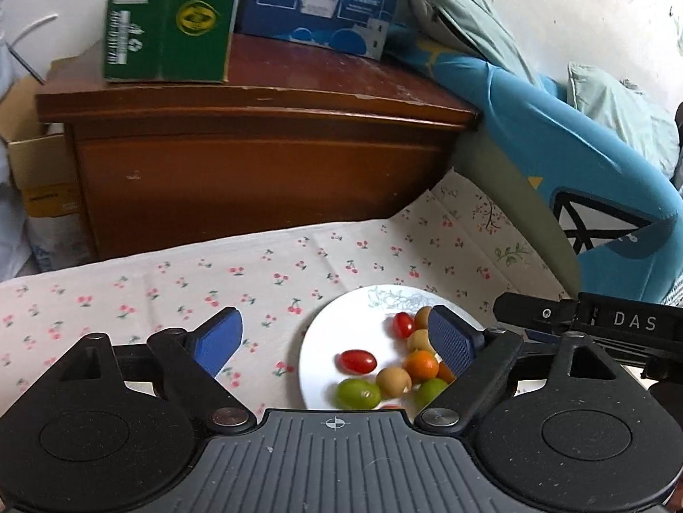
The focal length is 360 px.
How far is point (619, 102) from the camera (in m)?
0.782
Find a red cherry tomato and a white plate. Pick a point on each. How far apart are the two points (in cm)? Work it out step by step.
Red cherry tomato: at (355, 361), depth ≈ 27.6 cm
White plate: at (358, 319), depth ≈ 32.3 cm
Offset across the image ≈ 2.3 cm
Depth offset = 32.3 − 27.6 = 4.7 cm
Total distance = √(offset across the image² + depth offset²) = √(2.3² + 4.7²) = 5.2 cm
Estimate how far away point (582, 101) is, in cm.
79.9
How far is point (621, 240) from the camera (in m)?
0.253
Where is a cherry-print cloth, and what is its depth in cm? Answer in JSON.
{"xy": [451, 243], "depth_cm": 42.1}
